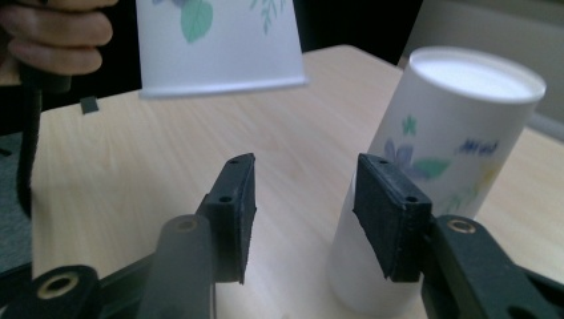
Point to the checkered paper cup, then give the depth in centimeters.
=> no checkered paper cup in view
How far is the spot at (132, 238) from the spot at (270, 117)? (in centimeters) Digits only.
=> 23.6
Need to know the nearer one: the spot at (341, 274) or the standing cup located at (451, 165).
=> standing cup located at (451, 165)
